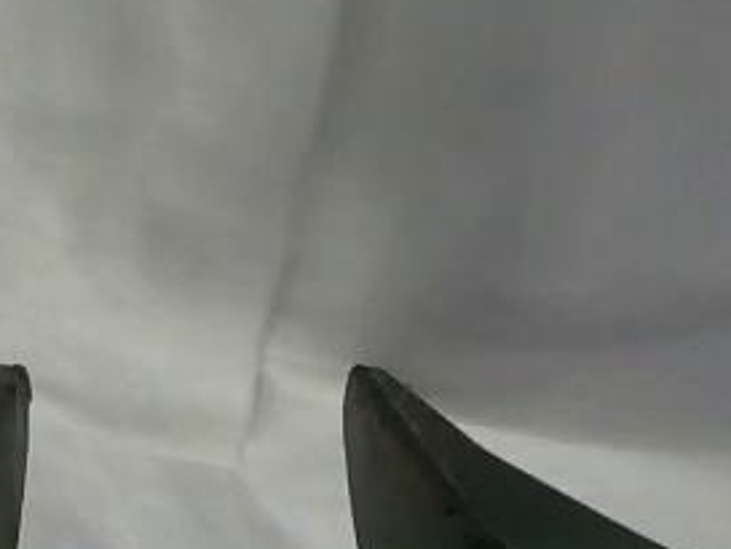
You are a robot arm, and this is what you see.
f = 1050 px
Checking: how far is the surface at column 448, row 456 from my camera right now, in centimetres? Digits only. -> 10.8
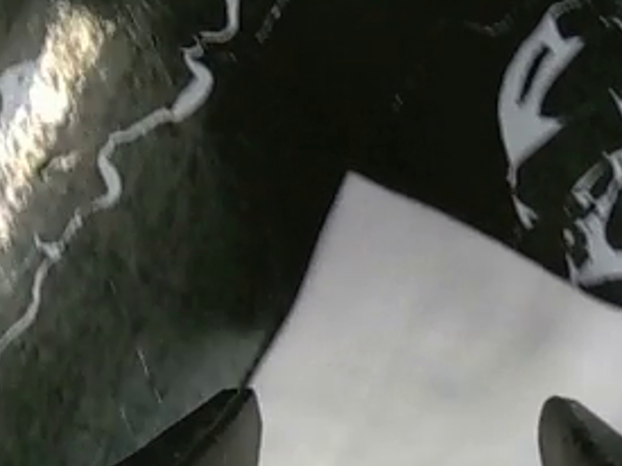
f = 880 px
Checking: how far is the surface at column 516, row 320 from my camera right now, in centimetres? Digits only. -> 16.8
